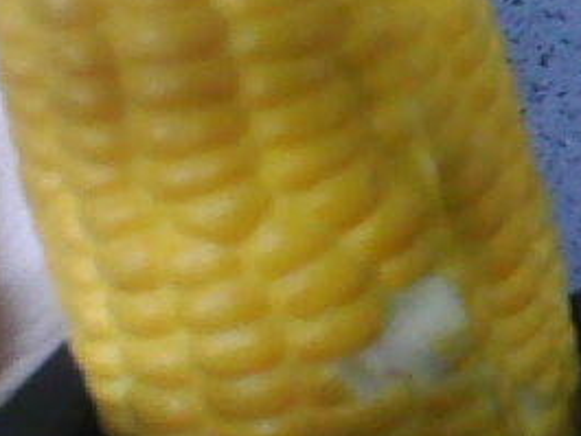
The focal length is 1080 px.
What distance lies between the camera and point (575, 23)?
0.281 meters

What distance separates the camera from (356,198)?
82 mm

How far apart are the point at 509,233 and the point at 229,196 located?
25 mm

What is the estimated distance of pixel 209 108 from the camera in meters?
0.079

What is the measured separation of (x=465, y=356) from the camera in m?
0.088

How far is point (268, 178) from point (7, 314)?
0.681 ft

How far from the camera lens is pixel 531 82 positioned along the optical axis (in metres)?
0.281

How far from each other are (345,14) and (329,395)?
0.030 meters

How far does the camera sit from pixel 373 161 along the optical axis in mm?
82

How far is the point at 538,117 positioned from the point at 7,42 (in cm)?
21.6

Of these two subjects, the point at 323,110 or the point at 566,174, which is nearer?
the point at 323,110

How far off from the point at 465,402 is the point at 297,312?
1.7 cm

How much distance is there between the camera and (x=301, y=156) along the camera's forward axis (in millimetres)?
80

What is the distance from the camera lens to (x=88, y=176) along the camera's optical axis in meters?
0.084

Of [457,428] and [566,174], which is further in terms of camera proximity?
[566,174]

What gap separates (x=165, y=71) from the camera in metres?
0.078

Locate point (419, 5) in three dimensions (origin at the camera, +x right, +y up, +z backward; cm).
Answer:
(1.0, 1.6, -8.2)

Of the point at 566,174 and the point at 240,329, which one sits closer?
the point at 240,329

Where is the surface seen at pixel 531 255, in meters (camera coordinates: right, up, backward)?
(0.021, -0.003, -0.093)

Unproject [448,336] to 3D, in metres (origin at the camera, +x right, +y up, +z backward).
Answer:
(0.013, -0.009, -0.087)

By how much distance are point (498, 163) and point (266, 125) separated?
2.2cm
